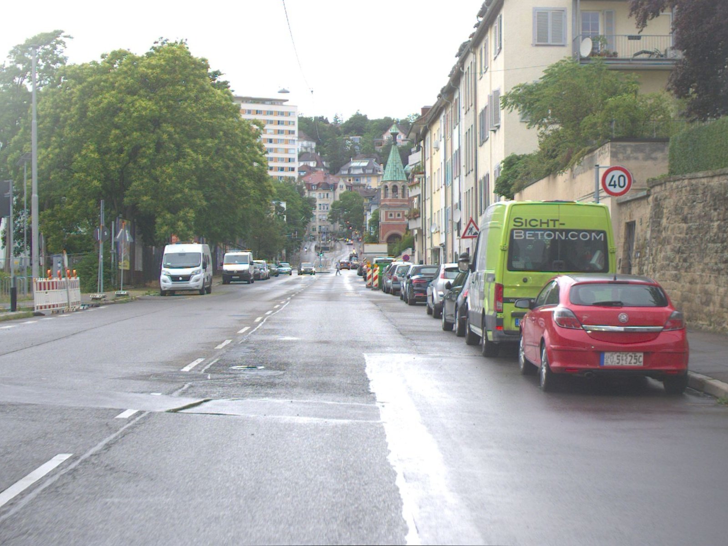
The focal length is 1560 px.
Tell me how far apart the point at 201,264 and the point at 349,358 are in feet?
167

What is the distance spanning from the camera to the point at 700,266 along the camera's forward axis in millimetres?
32858

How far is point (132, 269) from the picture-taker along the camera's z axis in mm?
77724

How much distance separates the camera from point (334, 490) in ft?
33.4

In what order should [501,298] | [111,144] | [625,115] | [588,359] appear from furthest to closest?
[111,144] > [625,115] > [501,298] > [588,359]

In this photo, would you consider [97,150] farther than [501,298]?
Yes

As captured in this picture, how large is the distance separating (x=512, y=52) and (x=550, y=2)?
362 centimetres

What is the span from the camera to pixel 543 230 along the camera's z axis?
2372 cm

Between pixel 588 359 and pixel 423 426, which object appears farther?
pixel 588 359

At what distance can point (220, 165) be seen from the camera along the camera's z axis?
7932cm

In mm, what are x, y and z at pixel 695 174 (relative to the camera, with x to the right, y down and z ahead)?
(7292, -2154, 34287)

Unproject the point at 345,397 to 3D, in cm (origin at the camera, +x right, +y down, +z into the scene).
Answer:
(-21, 136, 1710)

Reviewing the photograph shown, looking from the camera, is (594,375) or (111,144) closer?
(594,375)

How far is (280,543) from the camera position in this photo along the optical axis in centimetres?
825

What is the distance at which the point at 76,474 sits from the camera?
10.8 meters

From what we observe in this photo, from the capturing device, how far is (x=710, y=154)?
34.1 metres

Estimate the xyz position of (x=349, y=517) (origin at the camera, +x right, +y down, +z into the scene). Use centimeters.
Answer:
(-9, 142, 914)

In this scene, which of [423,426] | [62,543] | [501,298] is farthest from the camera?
[501,298]

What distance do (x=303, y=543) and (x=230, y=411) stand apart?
7282mm

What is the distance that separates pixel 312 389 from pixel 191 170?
6059cm

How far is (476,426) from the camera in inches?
557

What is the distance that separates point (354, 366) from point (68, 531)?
13.3 m

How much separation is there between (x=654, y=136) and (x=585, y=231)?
18.4 m
